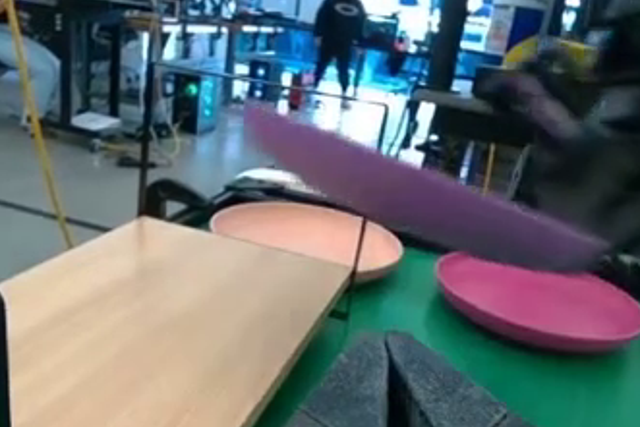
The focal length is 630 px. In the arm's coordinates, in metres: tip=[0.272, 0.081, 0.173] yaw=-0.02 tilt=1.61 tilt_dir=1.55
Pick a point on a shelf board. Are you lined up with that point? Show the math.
Shelf board: at (89, 352)
Where the gripper would land if lowered straight down: below the picture
Error right in the picture ≈ -0.125 m
Error up in the picture ≈ 0.210 m
Picture right, in the arm's axes = (cos(yaw), sin(yaw)) = (cos(-0.02), sin(-0.02)) = (1.000, -0.020)
Picture up, in the arm's axes = (-sin(yaw), cos(yaw)) = (0.020, 1.000)
Move = error right × picture right + error up × picture up = -0.125 × (1.000, -0.020) + 0.210 × (0.020, 1.000) = (-0.121, 0.212) m
Goal = tip + move = (0.272, 0.081) + (-0.121, 0.212) = (0.151, 0.293) m
Distance to move = √((-0.121)² + 0.212²) = 0.244 m
Lined up (within 0.02 m)? 0.244 ≥ 0.02, so no
